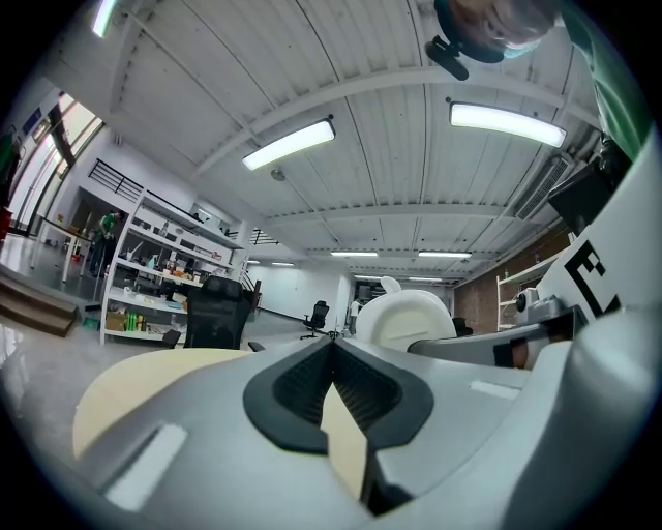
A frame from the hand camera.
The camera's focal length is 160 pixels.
Q1. Give me the depth of the spot at column 290, row 268.
A: 9.39m
B: 5.62m
C: 15.68m
D: 3.36m
A1. B

Q2. Give me the depth of the spot at column 267, row 269.
A: 2.83m
B: 5.82m
A2. B

Q3. Give me the depth of the spot at column 240, row 254.
A: 1.76m
B: 2.89m
A3. B

Q4. Give me the depth of the spot at column 241, row 261.
A: 2.85m
B: 1.78m
C: 4.57m
D: 7.34m
A4. A

